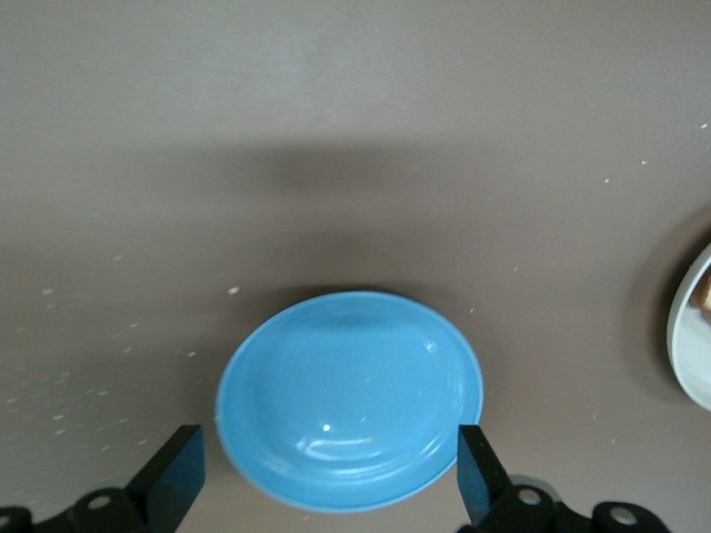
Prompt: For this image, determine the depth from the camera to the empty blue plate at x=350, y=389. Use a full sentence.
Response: In this image, the depth of the empty blue plate at x=350, y=389 is roughly 341 mm.

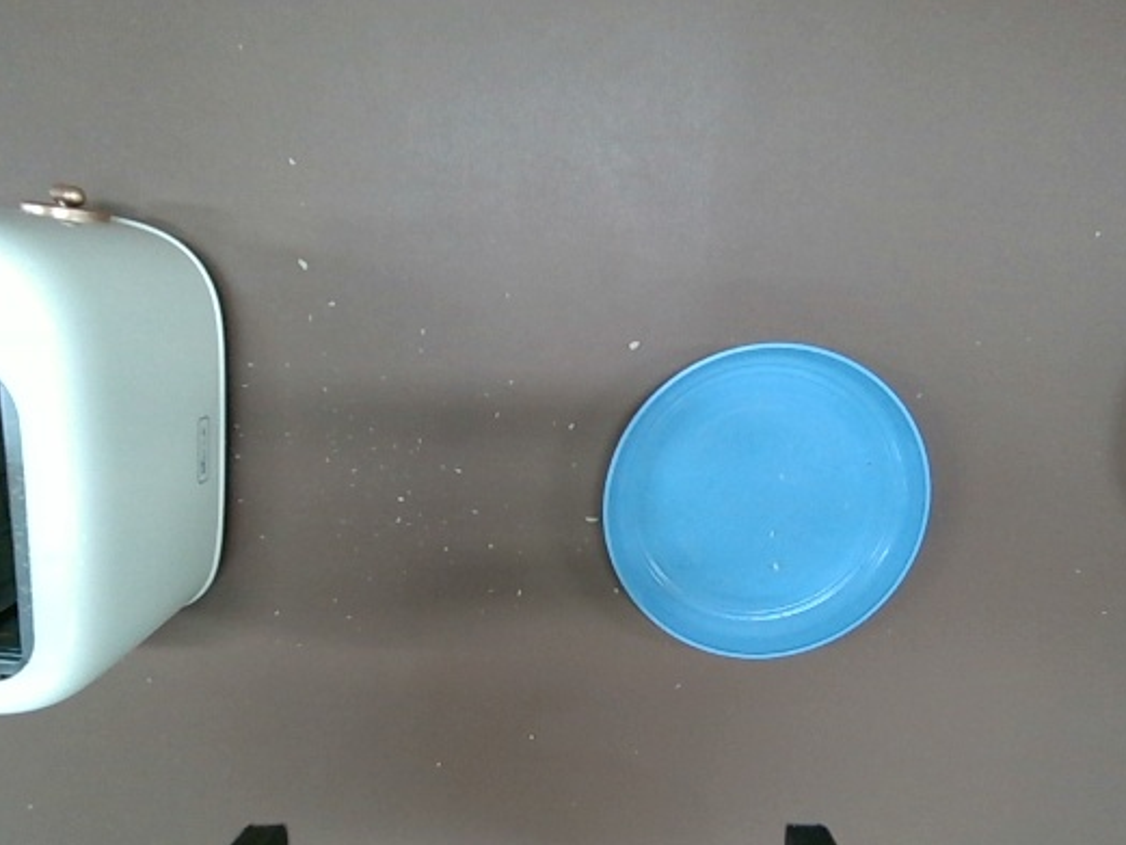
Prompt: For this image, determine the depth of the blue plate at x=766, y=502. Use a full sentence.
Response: In this image, the depth of the blue plate at x=766, y=502 is roughly 526 mm.

